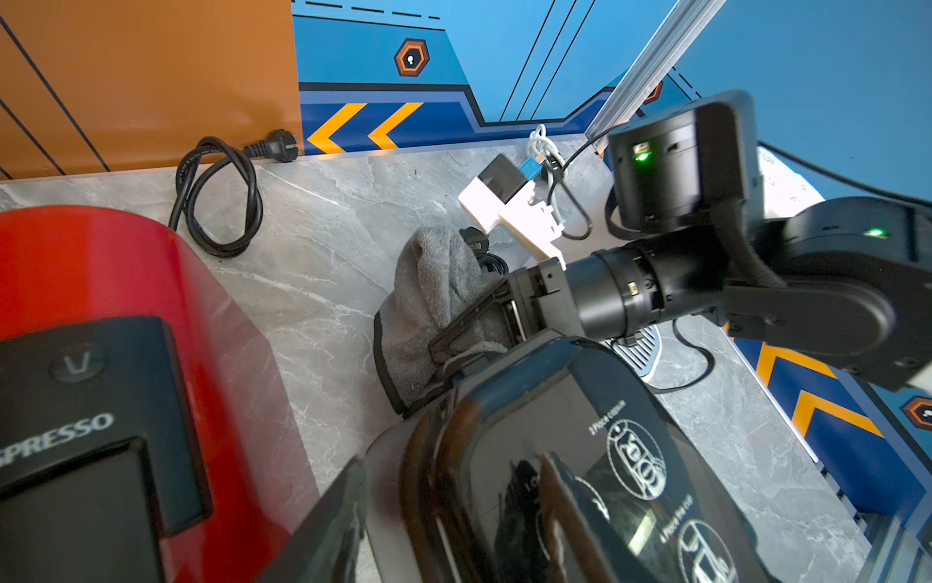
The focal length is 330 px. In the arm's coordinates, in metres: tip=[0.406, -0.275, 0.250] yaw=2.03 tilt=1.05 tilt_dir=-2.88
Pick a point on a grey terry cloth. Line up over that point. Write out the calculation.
Grey terry cloth: pixel (433, 292)
Where the gripper would land: (455, 471)
Offset right in the picture ≈ 0.014 m (measured parallel to the ground, though from here the point appears left of the landing spot)
Offset up in the picture ≈ 0.109 m
Picture right, in the arm's axes = (cos(yaw), sin(yaw)) = (cos(2.03), sin(2.03)) = (-0.443, 0.896)
Picture up, in the arm's axes = (-sin(yaw), cos(yaw)) = (-0.896, -0.443)
Move = offset right · picture right + offset up · picture up = 0.014 · (-0.443, 0.896) + 0.109 · (-0.896, -0.443) = (-0.104, -0.036) m
Target = tip + move = (0.406, -0.275) + (-0.104, -0.036) = (0.302, -0.311) m
Distance to move = √((-0.104)² + (-0.036)²) = 0.110 m
Already lined up (within 0.02 m)? 0.110 ≥ 0.02, so no
